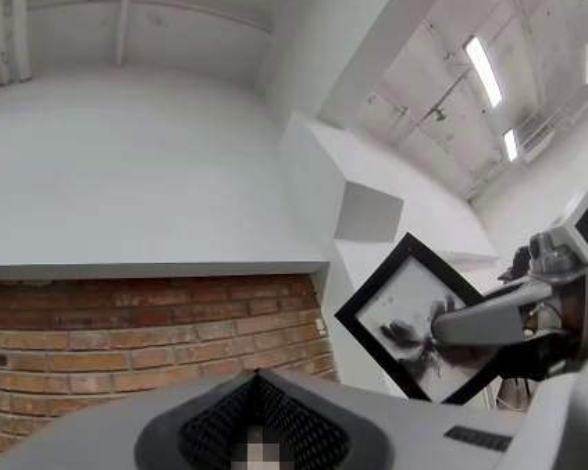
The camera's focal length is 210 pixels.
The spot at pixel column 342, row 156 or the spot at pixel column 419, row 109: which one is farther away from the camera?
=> the spot at pixel column 419, row 109
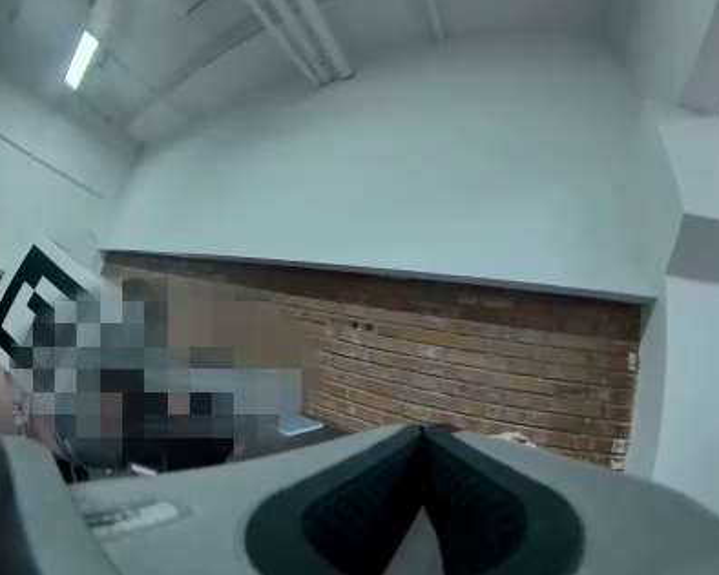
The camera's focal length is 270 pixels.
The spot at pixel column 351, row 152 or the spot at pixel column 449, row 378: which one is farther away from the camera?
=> the spot at pixel column 351, row 152
